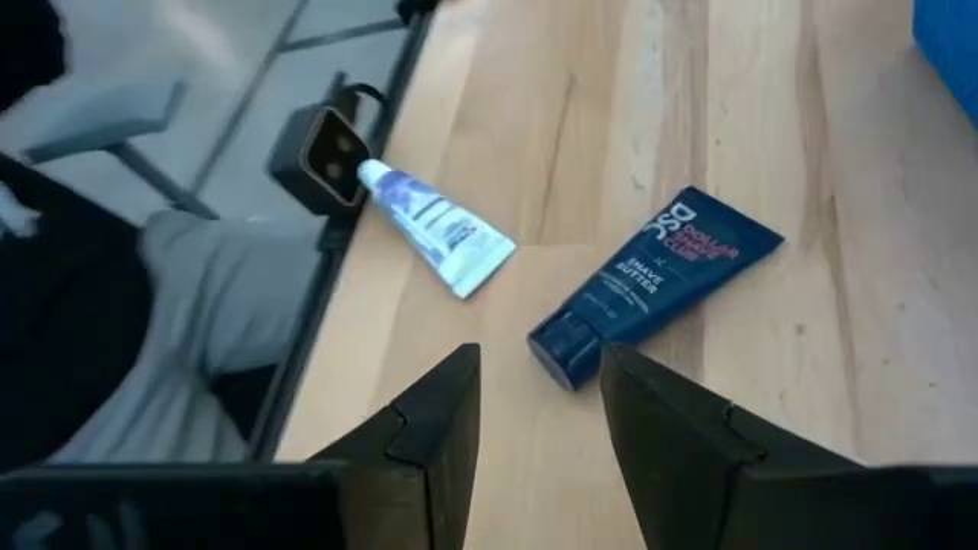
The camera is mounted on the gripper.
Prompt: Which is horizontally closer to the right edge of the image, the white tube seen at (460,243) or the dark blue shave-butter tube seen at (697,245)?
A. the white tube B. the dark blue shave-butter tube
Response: B

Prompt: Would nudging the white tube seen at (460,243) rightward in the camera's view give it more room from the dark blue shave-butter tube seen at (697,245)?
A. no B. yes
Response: A

